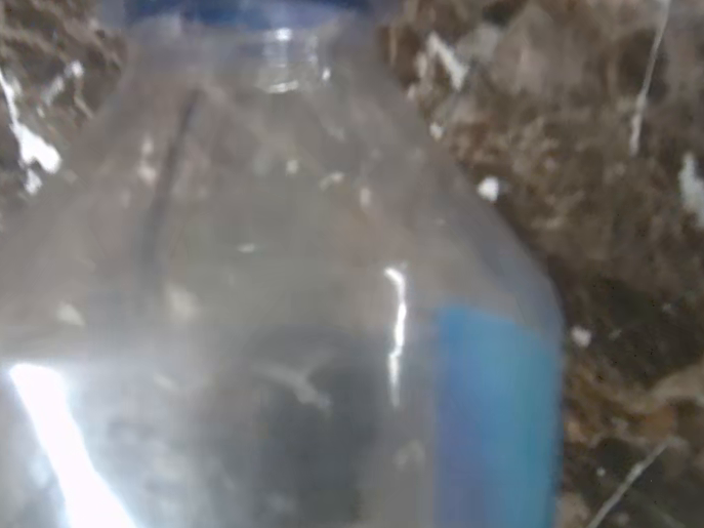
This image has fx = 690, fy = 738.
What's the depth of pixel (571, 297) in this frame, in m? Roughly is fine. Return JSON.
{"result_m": 0.11}
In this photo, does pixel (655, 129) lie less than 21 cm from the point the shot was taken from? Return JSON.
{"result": true}
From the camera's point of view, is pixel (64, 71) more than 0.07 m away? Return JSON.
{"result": true}
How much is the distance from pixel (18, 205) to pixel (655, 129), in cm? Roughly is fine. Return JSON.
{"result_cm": 10}
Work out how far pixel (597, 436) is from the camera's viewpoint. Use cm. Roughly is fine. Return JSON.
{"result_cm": 11}
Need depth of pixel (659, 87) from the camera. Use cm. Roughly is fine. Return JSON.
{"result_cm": 11}
